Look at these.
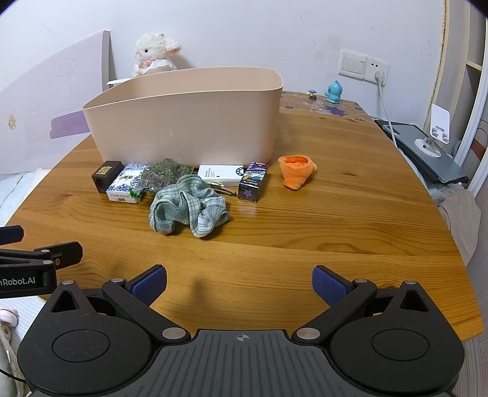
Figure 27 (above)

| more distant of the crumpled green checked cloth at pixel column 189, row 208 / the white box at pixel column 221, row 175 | The white box. |
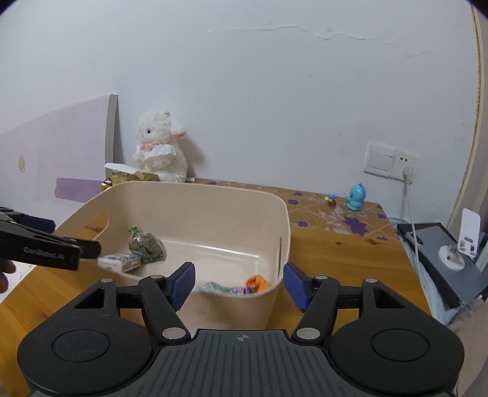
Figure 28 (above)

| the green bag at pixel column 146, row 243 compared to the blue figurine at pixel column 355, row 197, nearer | The green bag. |
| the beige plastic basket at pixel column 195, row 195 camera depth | 36.5 centimeters. |
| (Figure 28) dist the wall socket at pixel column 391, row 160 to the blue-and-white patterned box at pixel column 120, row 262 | 68.1 centimeters. |
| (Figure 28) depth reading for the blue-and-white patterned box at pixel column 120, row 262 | 29.2 centimeters. |
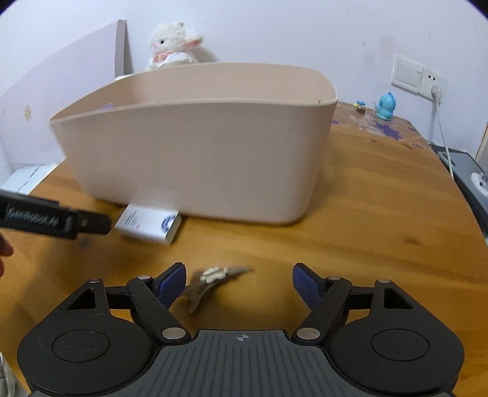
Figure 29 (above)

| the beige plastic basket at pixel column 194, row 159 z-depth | 15.6 centimeters. |
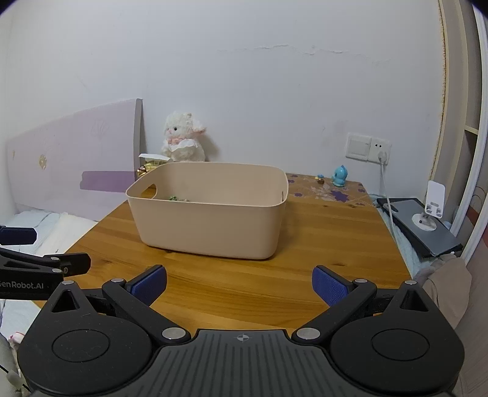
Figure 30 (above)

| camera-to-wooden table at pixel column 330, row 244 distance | 45.5 centimeters. |
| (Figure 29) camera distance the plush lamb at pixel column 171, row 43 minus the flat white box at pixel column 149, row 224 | 22.7 centimeters. |
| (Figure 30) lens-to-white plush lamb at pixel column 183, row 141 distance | 71.7 centimeters. |
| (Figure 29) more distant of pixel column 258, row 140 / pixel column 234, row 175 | Pixel column 234, row 175. |
